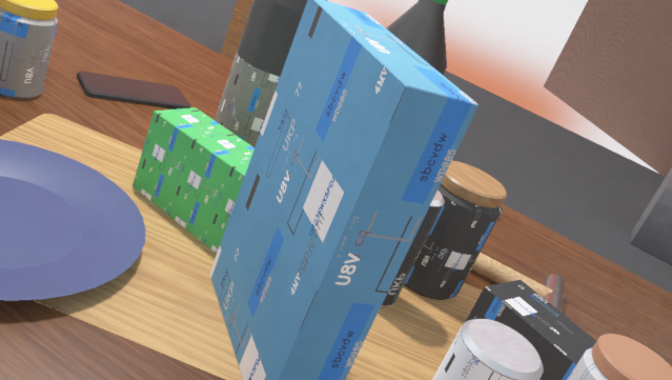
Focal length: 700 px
Question: what depth is point <269, 170> at
a) 11 in
b) 23 in
Answer: b) 23 in

Question: What's the length of the vector from the box at pixel <330, 206> to the phone at pixel <131, 91>?
a) 50 in
b) 24 in
Answer: b) 24 in

Question: Find the distance between the box at pixel <330, 206> and the camera.
a) 7 in
b) 4 in
c) 19 in
d) 11 in
Answer: c) 19 in

Question: Find the distance between the phone at pixel <131, 91> and the camera.
a) 21 in
b) 39 in
Answer: b) 39 in

